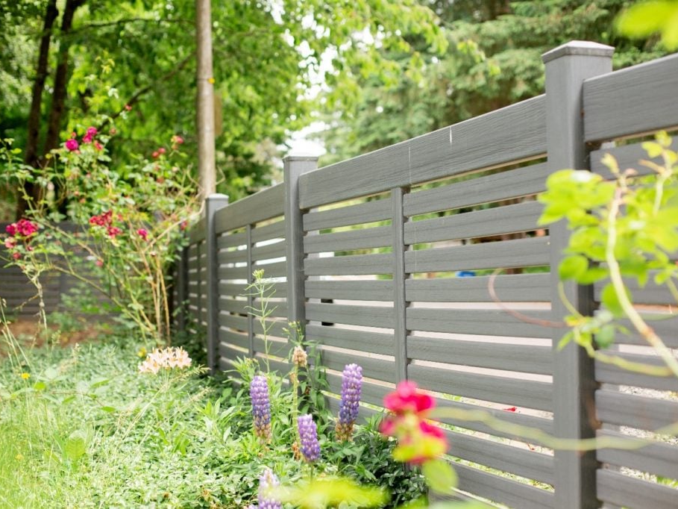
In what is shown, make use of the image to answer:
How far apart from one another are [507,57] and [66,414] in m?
13.4

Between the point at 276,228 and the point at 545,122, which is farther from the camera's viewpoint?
the point at 276,228

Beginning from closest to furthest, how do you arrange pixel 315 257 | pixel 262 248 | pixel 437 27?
pixel 315 257 < pixel 262 248 < pixel 437 27

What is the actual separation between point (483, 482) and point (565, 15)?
1465 centimetres

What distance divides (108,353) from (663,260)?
5926 mm

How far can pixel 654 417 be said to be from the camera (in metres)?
1.98

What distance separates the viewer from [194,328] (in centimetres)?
748

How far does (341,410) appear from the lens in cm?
300

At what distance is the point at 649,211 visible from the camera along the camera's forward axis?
4.56 ft

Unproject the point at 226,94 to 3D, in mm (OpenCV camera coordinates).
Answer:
(-1851, -2629, 12680)

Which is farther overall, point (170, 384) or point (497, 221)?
point (170, 384)

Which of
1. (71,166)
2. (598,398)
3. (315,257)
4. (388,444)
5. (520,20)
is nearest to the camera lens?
(598,398)

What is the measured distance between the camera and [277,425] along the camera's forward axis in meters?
3.72

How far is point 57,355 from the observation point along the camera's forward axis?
23.6ft

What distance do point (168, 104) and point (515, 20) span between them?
8.27 meters

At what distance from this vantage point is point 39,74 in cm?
1091

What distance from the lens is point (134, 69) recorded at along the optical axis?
11.4 metres

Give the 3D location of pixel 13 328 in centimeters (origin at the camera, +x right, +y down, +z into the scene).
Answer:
(-473, 108, 1120)

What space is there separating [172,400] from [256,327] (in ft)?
2.90

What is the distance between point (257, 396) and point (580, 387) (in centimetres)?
141

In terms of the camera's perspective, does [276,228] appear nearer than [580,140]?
No

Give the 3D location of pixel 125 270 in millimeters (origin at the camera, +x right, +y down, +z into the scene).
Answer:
(-2069, 156, 7479)

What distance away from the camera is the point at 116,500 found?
3.14m
